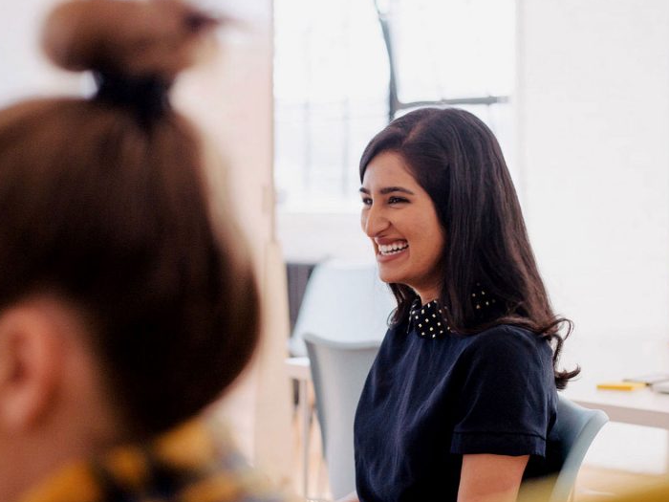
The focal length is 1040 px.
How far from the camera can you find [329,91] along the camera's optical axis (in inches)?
275

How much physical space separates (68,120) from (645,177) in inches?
169

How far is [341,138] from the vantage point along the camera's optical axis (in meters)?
6.95

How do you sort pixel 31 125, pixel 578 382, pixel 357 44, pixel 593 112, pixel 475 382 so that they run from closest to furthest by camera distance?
pixel 31 125 < pixel 475 382 < pixel 578 382 < pixel 593 112 < pixel 357 44

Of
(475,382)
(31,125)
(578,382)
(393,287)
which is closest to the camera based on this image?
(31,125)

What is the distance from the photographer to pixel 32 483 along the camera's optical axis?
68 cm

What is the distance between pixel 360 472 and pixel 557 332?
0.45 meters

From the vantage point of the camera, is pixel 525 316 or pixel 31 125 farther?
pixel 525 316

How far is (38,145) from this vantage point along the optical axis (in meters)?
0.68

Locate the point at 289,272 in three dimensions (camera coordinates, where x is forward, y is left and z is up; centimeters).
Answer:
(676, 30, -14)

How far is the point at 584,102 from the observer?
4.87m

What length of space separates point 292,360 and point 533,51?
2424mm

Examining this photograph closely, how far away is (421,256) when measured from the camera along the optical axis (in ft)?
6.09

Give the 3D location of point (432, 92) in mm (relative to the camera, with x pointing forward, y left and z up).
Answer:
(6442, -609, 986)

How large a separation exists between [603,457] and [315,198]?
289 cm

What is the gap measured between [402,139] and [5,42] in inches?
244

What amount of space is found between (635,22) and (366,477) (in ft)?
11.2

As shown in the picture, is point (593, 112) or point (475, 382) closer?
point (475, 382)

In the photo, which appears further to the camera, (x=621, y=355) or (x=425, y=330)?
(x=621, y=355)

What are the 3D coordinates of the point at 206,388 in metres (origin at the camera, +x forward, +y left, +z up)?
(0.71, 0.09, -0.09)

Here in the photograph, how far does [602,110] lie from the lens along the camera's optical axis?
481cm

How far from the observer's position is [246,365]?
2.41 feet

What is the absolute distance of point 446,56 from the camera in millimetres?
6344
